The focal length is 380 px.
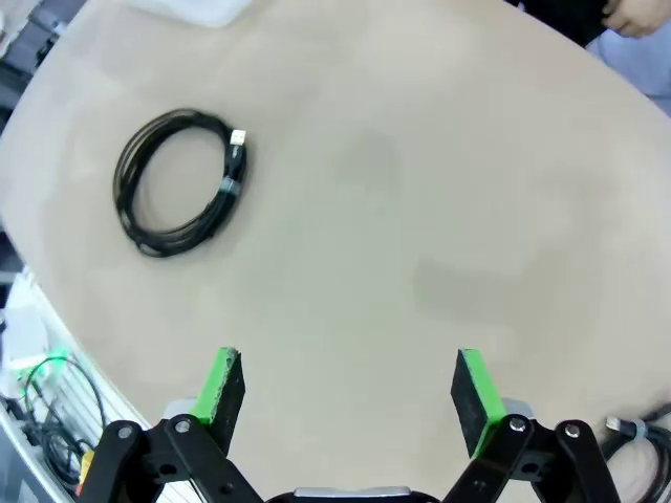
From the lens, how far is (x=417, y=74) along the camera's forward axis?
1.056ft

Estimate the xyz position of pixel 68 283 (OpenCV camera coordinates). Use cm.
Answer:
(-33.4, 2.9, 38.8)

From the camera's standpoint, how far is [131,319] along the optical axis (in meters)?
0.363

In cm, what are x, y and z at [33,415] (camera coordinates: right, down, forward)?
(-56.9, 29.0, 49.8)

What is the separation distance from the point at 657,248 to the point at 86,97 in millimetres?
698

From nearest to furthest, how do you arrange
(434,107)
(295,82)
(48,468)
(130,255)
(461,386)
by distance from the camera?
(461,386) → (434,107) → (295,82) → (130,255) → (48,468)

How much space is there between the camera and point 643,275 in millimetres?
267

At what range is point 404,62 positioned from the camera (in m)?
0.325

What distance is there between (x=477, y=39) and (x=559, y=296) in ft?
0.839

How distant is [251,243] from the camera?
34.1 centimetres

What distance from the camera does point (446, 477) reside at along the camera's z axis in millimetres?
289

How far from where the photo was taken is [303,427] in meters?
0.318

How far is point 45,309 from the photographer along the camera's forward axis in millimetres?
579

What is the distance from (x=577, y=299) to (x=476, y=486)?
10.64 inches

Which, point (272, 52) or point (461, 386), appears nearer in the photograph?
point (461, 386)

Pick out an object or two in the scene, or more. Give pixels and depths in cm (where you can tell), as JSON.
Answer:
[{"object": "coil", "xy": [180, 181], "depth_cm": 36.2}, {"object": "cable", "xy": [640, 434]}]

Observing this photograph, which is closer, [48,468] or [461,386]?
[461,386]

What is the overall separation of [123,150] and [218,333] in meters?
0.246
